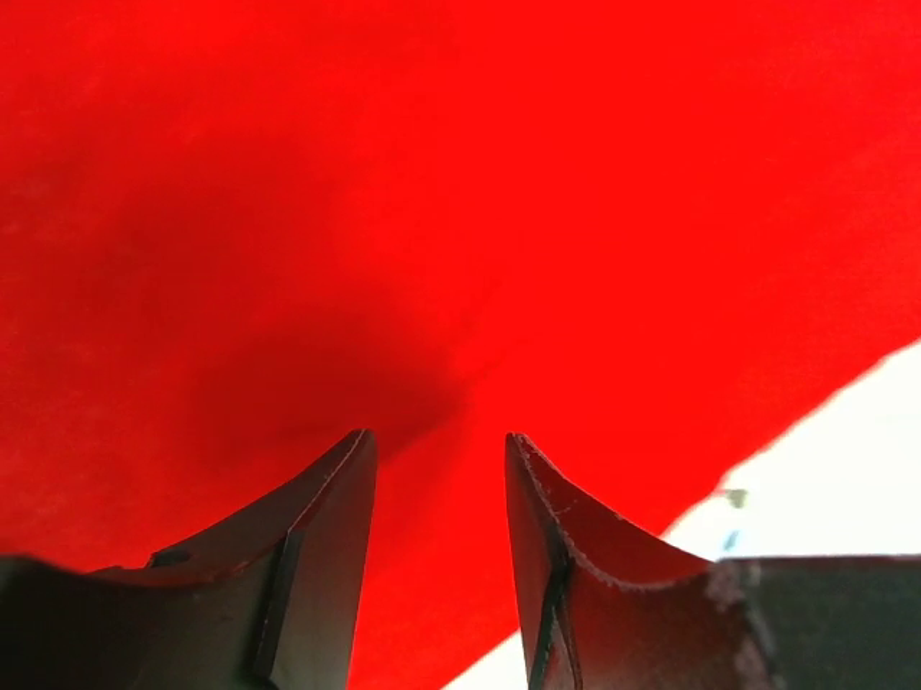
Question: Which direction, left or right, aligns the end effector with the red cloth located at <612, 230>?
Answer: Right.

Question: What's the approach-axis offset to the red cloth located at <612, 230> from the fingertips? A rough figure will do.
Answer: 6 cm.

